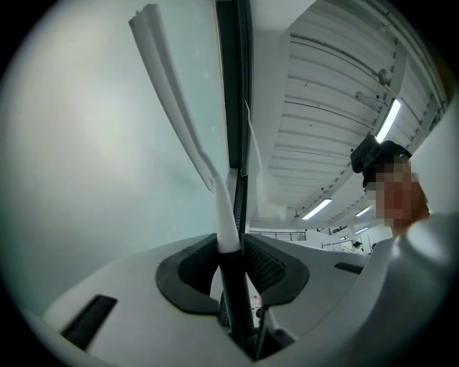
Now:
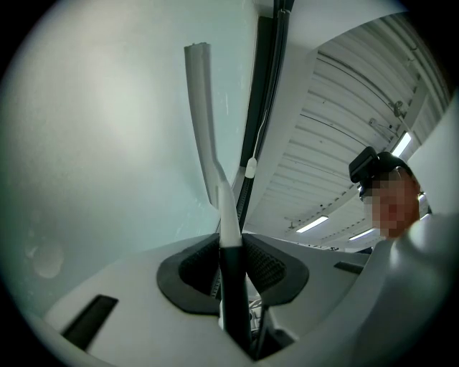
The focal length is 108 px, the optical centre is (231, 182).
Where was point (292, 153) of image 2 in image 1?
[283, 143]
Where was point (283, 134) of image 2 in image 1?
[271, 125]
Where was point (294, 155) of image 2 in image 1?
[286, 145]
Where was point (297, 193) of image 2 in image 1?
[295, 181]
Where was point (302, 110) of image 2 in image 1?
[285, 97]
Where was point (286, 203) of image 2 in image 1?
[286, 193]
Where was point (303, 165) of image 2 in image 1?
[297, 152]
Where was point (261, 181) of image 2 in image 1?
[256, 177]
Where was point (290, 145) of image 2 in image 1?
[279, 135]
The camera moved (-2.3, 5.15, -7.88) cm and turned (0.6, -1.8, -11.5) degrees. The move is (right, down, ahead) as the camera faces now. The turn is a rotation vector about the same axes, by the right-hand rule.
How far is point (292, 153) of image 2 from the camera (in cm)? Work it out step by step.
In image 1: (283, 143)
Lens distortion: too large to triangulate
Estimated depth: about 157.5 cm
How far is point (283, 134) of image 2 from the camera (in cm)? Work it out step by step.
In image 1: (271, 125)
Lens distortion: too large to triangulate
Estimated depth: about 130.1 cm
